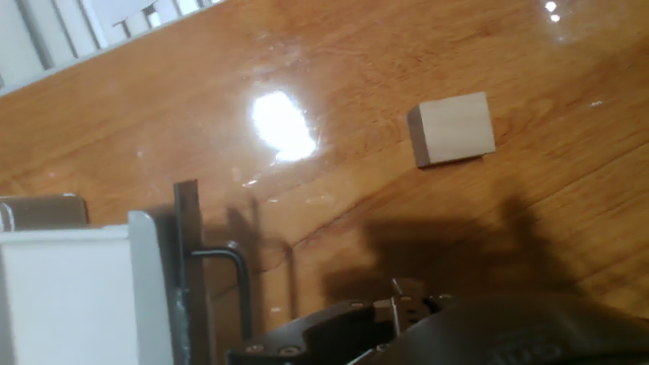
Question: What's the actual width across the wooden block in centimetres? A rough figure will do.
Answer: 6 centimeters

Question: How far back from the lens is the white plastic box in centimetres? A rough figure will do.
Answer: 28 centimeters

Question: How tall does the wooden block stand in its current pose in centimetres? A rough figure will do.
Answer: 5 centimeters

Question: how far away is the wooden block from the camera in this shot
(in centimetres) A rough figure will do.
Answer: 34 centimeters

